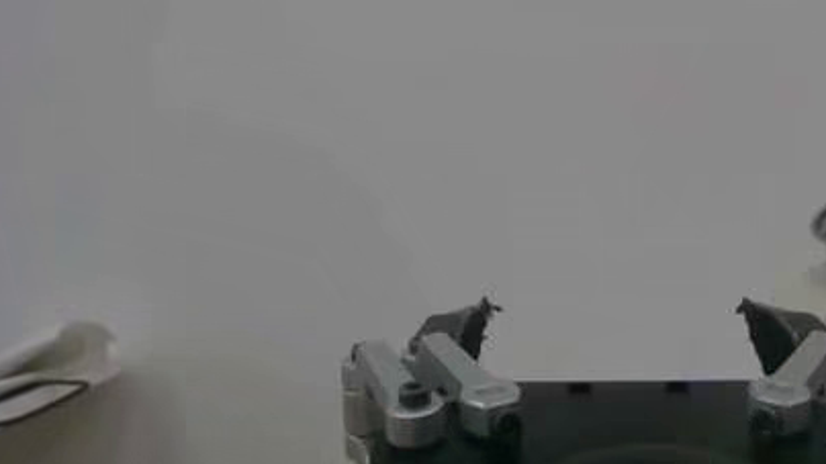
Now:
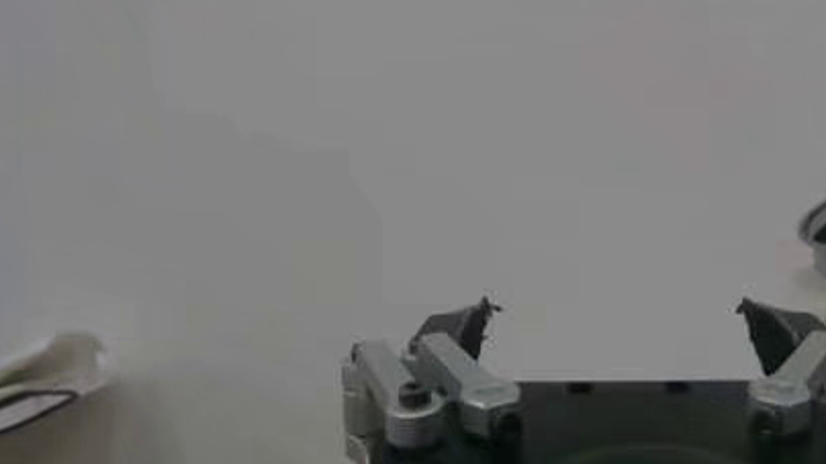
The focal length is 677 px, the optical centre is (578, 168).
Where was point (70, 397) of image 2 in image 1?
[82, 387]
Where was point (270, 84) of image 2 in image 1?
[281, 77]
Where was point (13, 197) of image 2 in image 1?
[25, 187]
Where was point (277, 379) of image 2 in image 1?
[285, 371]
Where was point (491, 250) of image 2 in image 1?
[500, 244]
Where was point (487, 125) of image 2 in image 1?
[497, 119]
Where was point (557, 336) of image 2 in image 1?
[565, 331]
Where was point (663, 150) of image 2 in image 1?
[673, 145]
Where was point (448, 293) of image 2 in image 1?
[457, 287]
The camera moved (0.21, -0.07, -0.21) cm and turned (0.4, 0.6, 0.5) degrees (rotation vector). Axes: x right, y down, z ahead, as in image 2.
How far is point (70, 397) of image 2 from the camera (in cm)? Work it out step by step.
Match in image 1: (82, 387)
Lens distortion: small
Without the rotation = (82, 387) rotated by (-0.4, -0.6, -0.5) degrees = (72, 398)
Disparity in x = 72 - 70 = 2 px, too small to triangulate
Depth by eye: about 58.6 cm
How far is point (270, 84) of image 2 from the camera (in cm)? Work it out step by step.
Match in image 1: (281, 77)
Lens distortion: small
Without the rotation = (281, 77) rotated by (-0.4, -0.6, -0.5) degrees = (272, 84)
Disparity in x = 272 - 270 = 2 px, too small to triangulate
Depth by eye: about 64.0 cm
